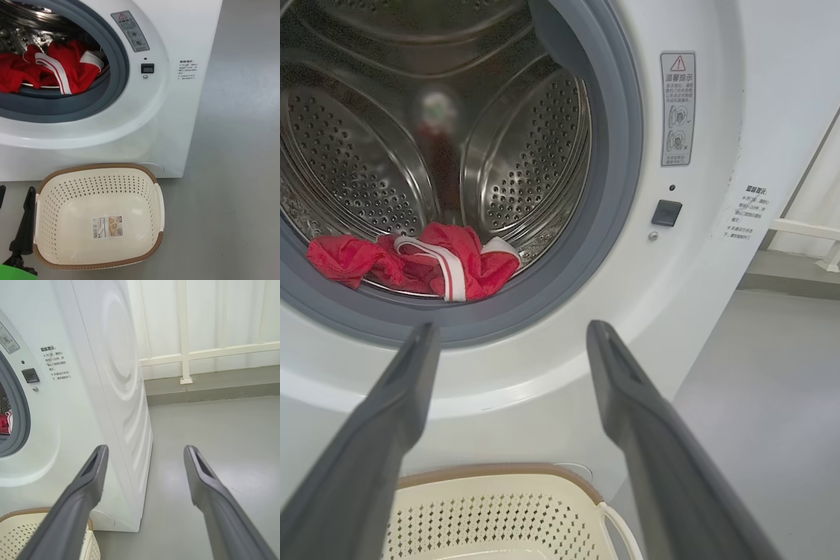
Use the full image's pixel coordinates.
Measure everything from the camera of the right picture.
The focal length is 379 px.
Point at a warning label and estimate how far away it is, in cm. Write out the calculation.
Pixel: (678, 108)
Endpoints: (678, 51), (678, 166)
Apparent size = 166 - 51 = 115 px
True size ≈ 8.4 cm
Depth = focal length * true size / apparent size = 379 * 8.4 / 115 = 27.7 cm
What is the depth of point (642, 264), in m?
0.364
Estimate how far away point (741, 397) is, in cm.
91.9
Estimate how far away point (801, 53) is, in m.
0.260
